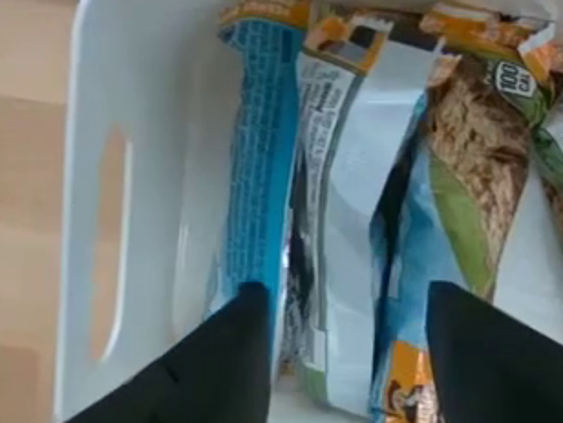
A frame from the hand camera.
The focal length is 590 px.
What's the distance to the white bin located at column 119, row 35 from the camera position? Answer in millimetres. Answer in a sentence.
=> In camera coordinates, the white bin located at column 119, row 35 has a depth of 121 mm.
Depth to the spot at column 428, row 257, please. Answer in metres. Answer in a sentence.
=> From the lens, the spot at column 428, row 257 is about 0.150 m away.
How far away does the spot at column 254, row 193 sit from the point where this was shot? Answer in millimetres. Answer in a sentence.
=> From where the picture was taken, the spot at column 254, row 193 is about 161 mm away.
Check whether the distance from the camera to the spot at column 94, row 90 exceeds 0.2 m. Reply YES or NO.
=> NO.
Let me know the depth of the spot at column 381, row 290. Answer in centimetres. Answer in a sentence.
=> From the lens, the spot at column 381, row 290 is about 15.7 cm away.
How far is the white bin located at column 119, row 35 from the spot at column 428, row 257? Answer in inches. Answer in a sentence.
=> The distance separating the white bin located at column 119, row 35 and the spot at column 428, row 257 is roughly 3.5 in.
